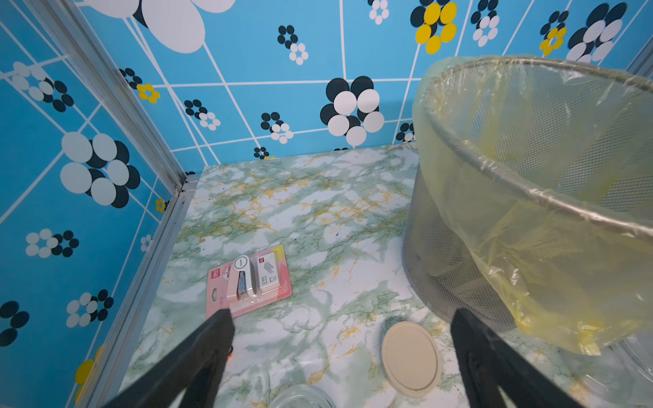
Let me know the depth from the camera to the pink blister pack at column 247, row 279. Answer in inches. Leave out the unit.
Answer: 14.4
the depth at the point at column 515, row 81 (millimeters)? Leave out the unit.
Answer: 307
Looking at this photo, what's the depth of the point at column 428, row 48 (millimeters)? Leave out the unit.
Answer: 495
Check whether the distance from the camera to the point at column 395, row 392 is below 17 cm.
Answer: no
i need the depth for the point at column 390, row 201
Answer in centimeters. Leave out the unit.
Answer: 51.3
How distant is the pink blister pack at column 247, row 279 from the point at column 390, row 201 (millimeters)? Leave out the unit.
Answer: 321
